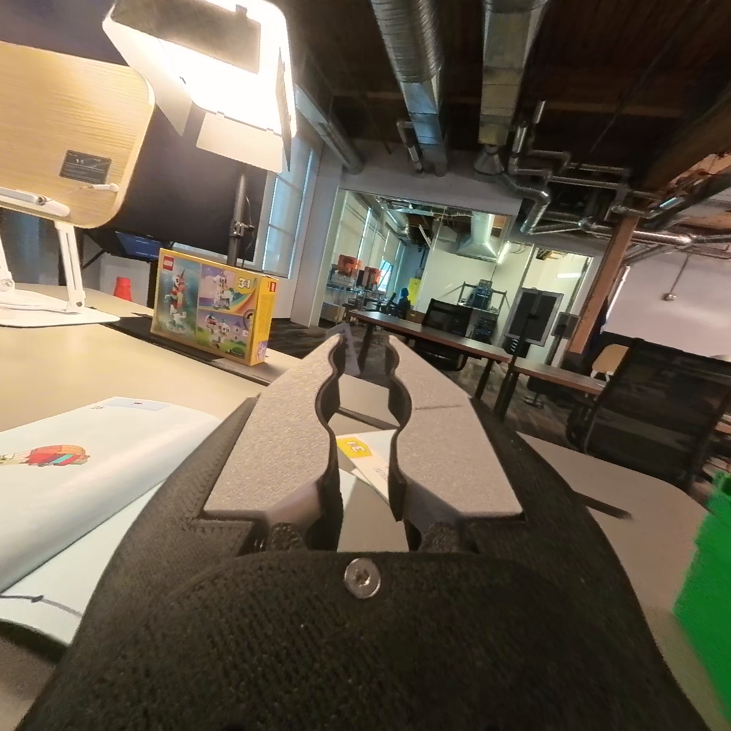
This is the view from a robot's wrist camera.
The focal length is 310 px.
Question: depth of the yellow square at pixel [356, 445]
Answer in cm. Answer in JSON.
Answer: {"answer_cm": 32.2}

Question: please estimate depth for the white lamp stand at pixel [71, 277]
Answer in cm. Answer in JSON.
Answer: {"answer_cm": 48.2}

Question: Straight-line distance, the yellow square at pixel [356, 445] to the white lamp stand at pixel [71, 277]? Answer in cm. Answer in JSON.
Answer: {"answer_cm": 52.9}

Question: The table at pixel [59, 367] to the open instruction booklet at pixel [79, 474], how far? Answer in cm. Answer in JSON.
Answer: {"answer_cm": 23.3}

